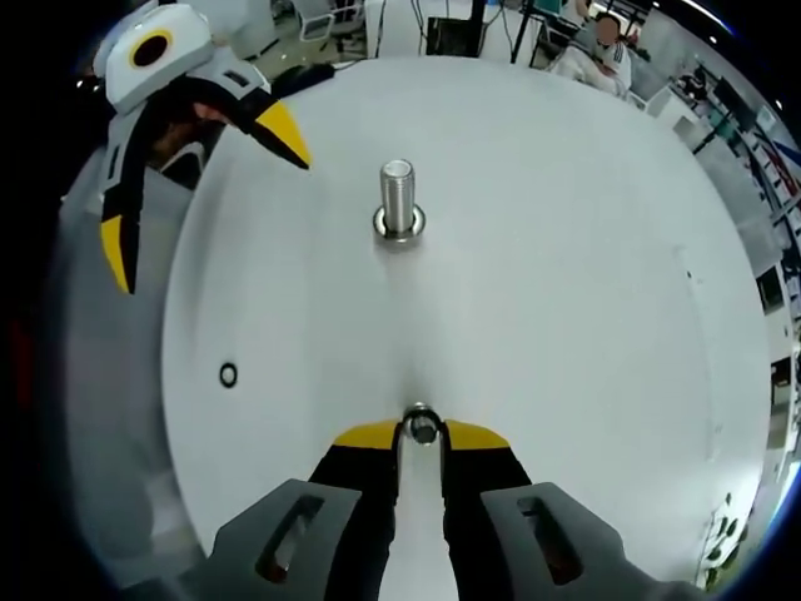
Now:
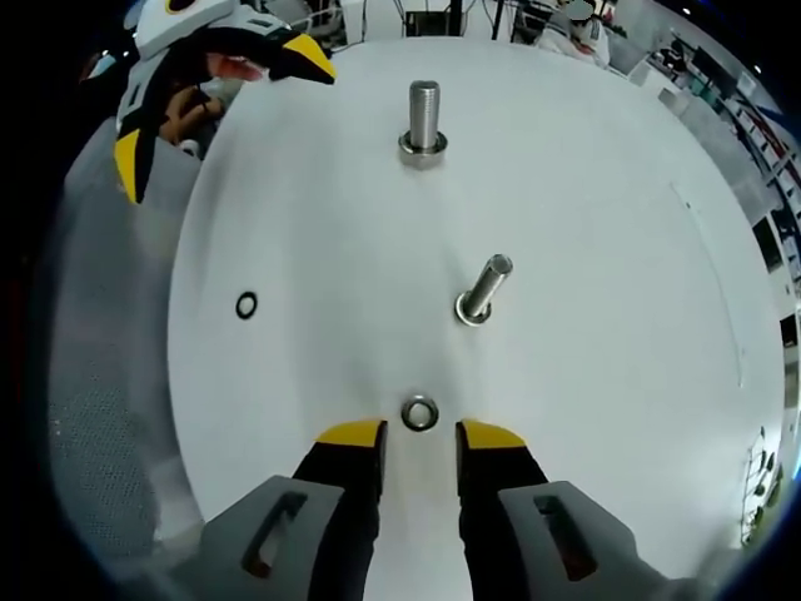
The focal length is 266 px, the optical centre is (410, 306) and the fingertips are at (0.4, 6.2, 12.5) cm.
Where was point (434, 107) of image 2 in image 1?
[409, 190]
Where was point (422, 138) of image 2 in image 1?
[396, 222]
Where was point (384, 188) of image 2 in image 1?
[355, 272]
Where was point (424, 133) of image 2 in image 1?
[399, 217]
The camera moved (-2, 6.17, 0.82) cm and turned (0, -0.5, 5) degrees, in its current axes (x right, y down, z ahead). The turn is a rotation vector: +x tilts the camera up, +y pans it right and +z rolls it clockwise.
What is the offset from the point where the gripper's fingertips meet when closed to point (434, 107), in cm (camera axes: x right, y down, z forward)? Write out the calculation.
Match in image 1: (409, 190)
Lens distortion: too large to triangulate
Estimated depth: about 13.2 cm
Right of the camera: about 1.5 cm
Down from the camera: about -12.5 cm
Offset = (right, down, depth) - fingertips = (1.5, -12.5, 13.2) - (0.4, 6.2, 12.5) = (1.1, -18.7, 0.7) cm
Would closing now pinch that exact spot? no
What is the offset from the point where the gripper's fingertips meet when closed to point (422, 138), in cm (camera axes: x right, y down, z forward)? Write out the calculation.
Match in image 1: (396, 222)
Lens distortion: too large to triangulate
Estimated depth: about 15.5 cm
Right of the camera: about 0.8 cm
Down from the camera: about -11.4 cm
Offset = (right, down, depth) - fingertips = (0.8, -11.4, 15.5) - (0.4, 6.2, 12.5) = (0.4, -17.6, 3.0) cm
Would closing now pinch that exact spot? no
